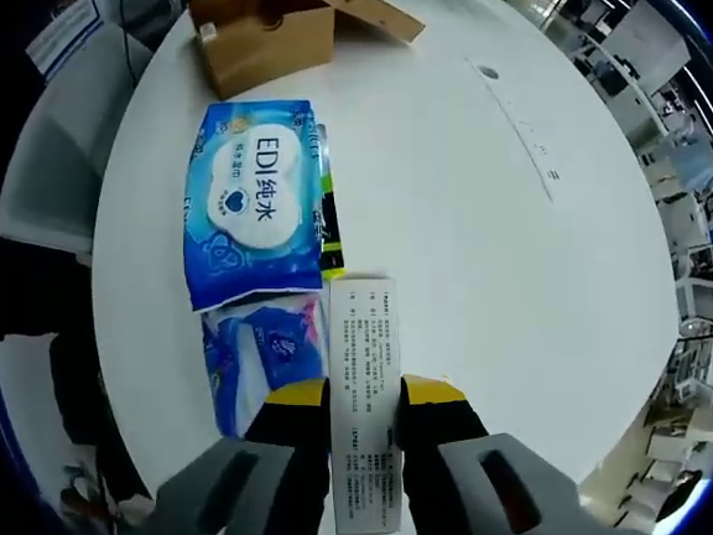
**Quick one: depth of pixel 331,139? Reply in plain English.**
Judging by eye, pixel 331,139 is 9.5 inches from the camera.

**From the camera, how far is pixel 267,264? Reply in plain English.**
The camera is separated from pixel 267,264 by 6.8 inches.

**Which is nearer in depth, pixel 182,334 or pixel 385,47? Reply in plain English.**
Of pixel 385,47 and pixel 182,334, the one nearer the lens is pixel 182,334.

